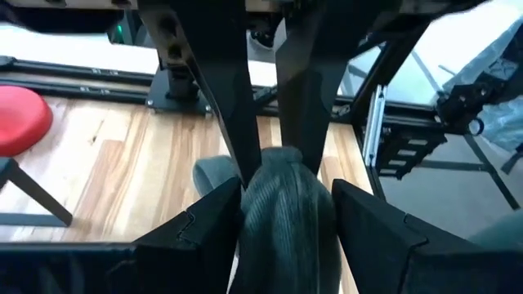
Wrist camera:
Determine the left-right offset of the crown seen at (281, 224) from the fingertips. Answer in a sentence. Lining my fingers up with the crown seen at (281, 224) takes a sideways move of 4 mm to the left.
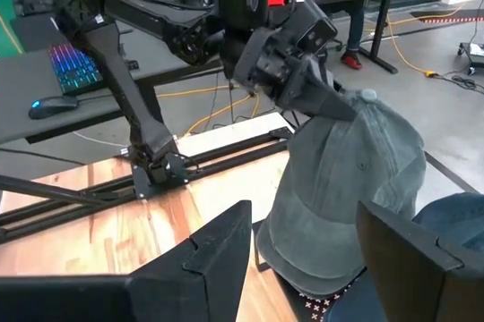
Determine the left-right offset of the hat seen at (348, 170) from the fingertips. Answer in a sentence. Lining my fingers up with the hat seen at (348, 170) takes a sideways move of 65 mm to the right.
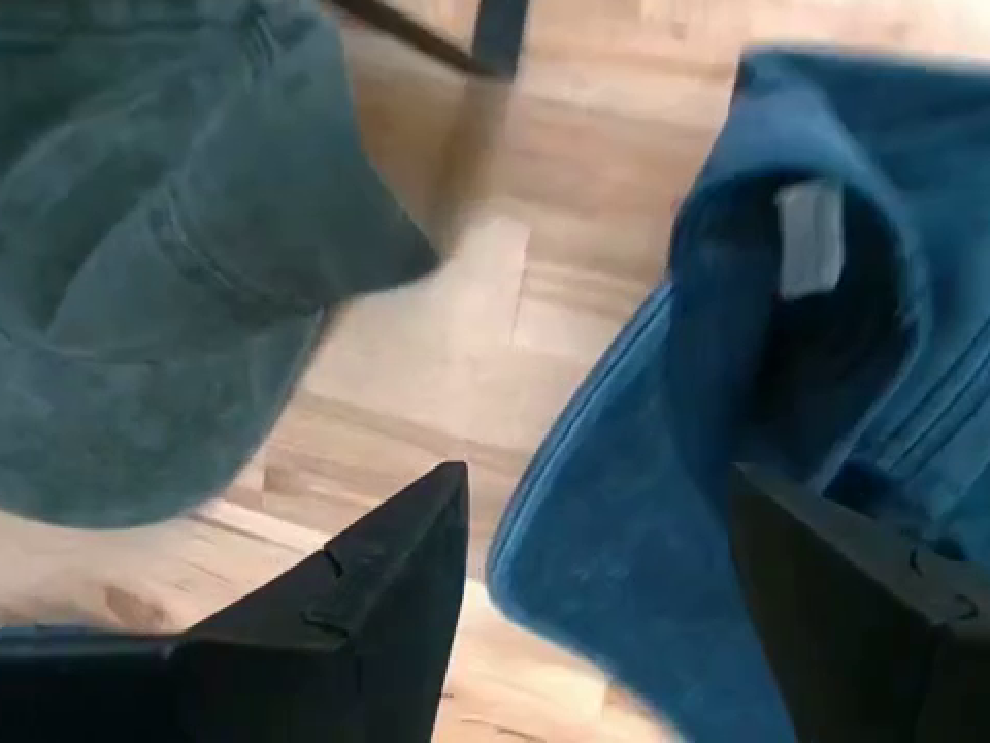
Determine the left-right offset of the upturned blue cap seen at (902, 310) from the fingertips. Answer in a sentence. Lining my fingers up with the upturned blue cap seen at (902, 310) takes a sideways move of 73 mm to the right.
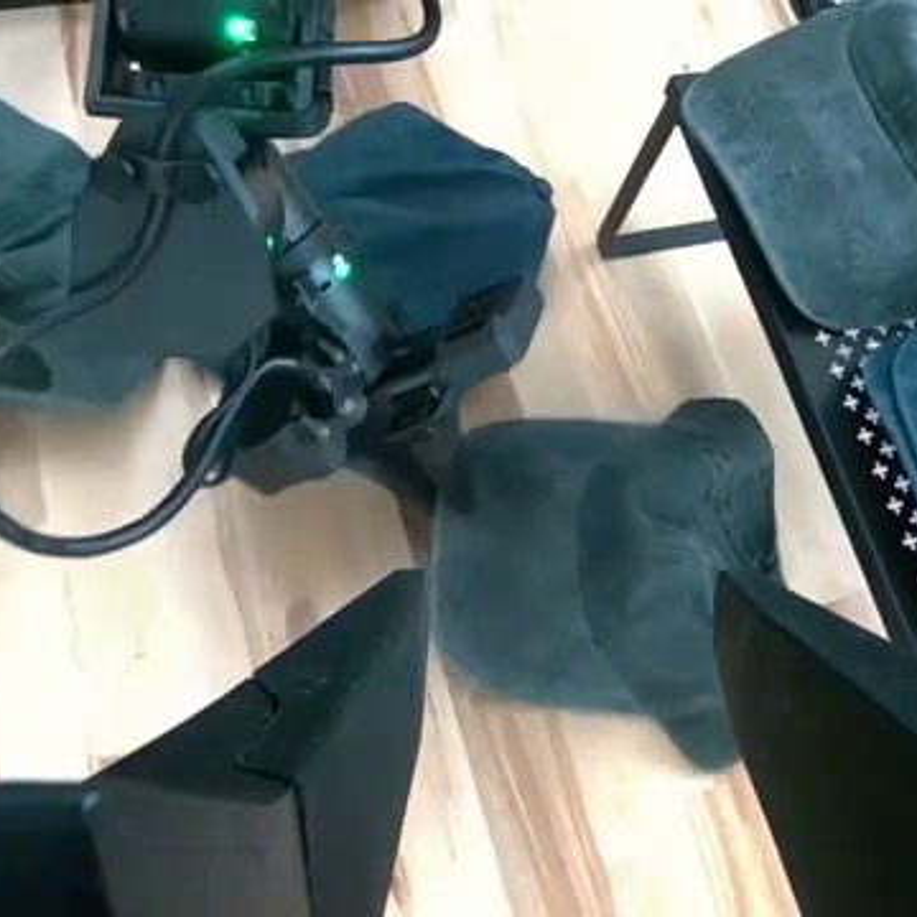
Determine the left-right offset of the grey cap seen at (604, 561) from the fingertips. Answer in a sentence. Lining my fingers up with the grey cap seen at (604, 561) takes a sideways move of 41 mm to the right.
